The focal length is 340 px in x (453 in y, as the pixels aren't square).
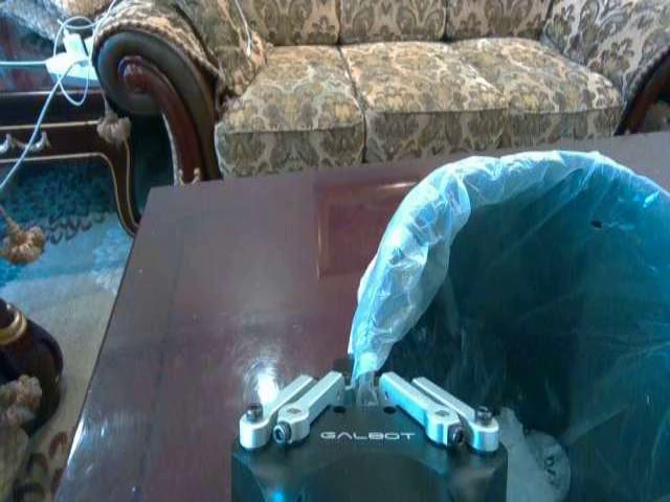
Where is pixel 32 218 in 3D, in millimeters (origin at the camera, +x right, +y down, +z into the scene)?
(-1368, -118, 1509)

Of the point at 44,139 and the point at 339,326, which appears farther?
the point at 44,139

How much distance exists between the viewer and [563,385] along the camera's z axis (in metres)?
0.282

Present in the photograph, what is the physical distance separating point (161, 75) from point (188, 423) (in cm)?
91.4

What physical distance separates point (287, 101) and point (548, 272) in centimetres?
109.1

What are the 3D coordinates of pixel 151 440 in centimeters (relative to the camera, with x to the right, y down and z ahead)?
(-24.9, 18.6, 44.7)

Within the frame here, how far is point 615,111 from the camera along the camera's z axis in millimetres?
1364

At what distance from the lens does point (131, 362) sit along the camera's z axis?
0.518 m

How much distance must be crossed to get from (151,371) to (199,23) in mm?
989

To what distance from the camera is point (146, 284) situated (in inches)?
24.21

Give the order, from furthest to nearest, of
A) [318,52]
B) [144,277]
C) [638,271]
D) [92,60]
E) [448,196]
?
1. [318,52]
2. [92,60]
3. [144,277]
4. [638,271]
5. [448,196]

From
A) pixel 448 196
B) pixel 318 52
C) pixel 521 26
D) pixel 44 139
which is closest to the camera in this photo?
pixel 448 196

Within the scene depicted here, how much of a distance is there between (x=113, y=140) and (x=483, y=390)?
1.282m

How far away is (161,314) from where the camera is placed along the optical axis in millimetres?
576

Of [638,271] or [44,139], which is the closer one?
[638,271]

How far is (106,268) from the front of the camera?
4.422ft

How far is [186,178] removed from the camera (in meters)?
1.207

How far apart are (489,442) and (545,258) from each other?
172 millimetres

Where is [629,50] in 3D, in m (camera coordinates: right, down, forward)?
(1.176, -0.615, 1.369)

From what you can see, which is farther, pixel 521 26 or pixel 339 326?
pixel 521 26

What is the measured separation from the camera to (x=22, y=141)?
3.828 feet

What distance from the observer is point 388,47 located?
5.173ft

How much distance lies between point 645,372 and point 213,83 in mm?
1251
